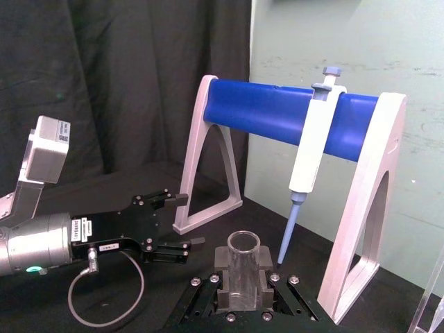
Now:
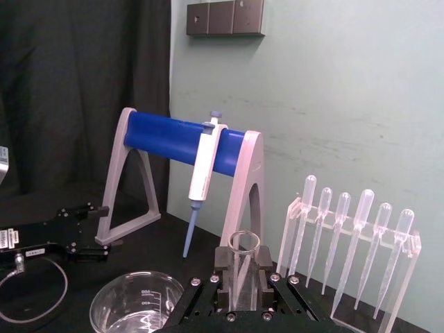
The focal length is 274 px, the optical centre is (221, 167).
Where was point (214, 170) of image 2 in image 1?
[325, 152]
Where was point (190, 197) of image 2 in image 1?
[291, 187]
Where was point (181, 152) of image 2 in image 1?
[277, 128]
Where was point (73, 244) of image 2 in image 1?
[149, 240]
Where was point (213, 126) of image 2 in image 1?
[329, 89]
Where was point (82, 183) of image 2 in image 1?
[160, 163]
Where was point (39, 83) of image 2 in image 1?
[116, 58]
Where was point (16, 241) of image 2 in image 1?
[90, 234]
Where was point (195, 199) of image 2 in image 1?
[298, 191]
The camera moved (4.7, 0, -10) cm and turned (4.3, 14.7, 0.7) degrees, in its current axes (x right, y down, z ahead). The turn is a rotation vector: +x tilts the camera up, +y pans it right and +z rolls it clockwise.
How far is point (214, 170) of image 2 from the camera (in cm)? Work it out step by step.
Match in image 1: (325, 152)
Lens distortion: small
With the camera's turn undone = (325, 152) rotated by (-4.3, -14.7, -0.7) degrees = (250, 172)
Parallax in x = 250 - 214 = 36 px
Pixels from centre = 250 - 221 = 29 px
Depth = (focal length * move right - pixels from centre * move ahead) / parallax = (274 * 4.7 - 29 * (-10)) / 36 = (1287.8 - (-290)) / 36 = 1577.8 / 36 = 43.8 cm
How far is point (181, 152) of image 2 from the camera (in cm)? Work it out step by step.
Match in image 1: (277, 128)
Lens distortion: small
With the camera's turn undone = (277, 128) rotated by (-4.3, -14.7, -0.7) degrees = (205, 149)
Parallax in x = 205 - 181 = 24 px
Pixels from centre = 205 - 221 = -16 px
Depth = (focal length * move right - pixels from centre * move ahead) / parallax = (274 * 4.7 - (-16) * (-10)) / 24 = (1287.8 - 160) / 24 = 1127.8 / 24 = 47.0 cm
